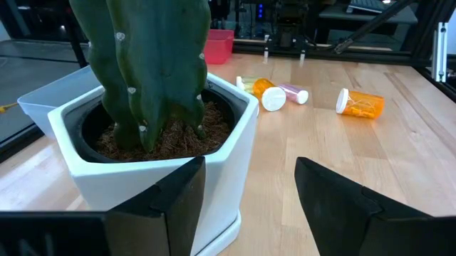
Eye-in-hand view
(1) Should someone behind the camera, looking the same way, grab the small orange bottle at column 358, row 104 with their left or right hand to avoid reaching across their body?
Solution: right
(2) To keep a tool well away from the small orange bottle at column 358, row 104, on which side of the white cap at column 274, row 96 should it wait, left or right in the image?
Solution: left
(3) Would panning the wrist camera slightly right bring the white pot at column 110, row 182 nearer the image centre?
Solution: no
(4) If the camera image were accidentally flipped horizontally twice, which side of the gripper would the white cap at column 274, row 96 be on, right or left?
Solution: right
